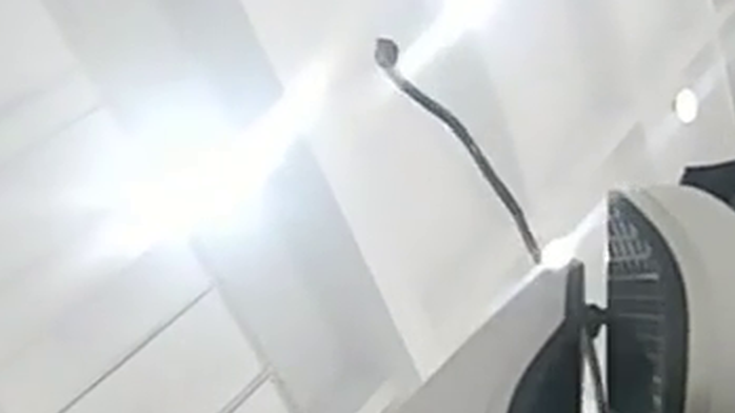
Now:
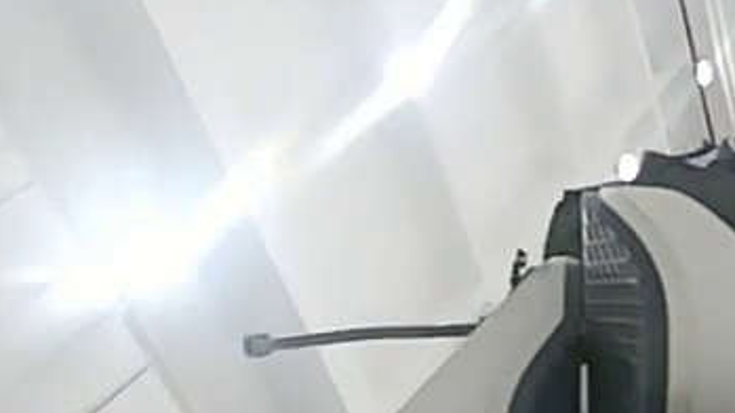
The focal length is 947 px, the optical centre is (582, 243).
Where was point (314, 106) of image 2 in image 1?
[374, 34]
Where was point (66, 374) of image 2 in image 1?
[133, 293]
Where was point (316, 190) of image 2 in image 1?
[375, 119]
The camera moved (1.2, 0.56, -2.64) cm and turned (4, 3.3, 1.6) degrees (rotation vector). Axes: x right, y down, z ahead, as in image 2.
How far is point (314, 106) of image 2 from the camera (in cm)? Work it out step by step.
Same point in image 1: (374, 34)
Lens distortion: small
With the camera's turn undone = (374, 34) rotated by (-4, -3.3, -1.6) degrees = (314, 107)
Disparity in y = 107 - 106 = 1 px, too small to triangulate
Depth by eye: about 577.8 cm
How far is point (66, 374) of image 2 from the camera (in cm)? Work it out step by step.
Same point in image 1: (133, 293)
Lens distortion: small
With the camera's turn undone = (133, 293) rotated by (-4, -3.3, -1.6) degrees = (63, 376)
Disparity in x = 63 - 66 = -3 px, too small to triangulate
Depth by eye: about 511.8 cm
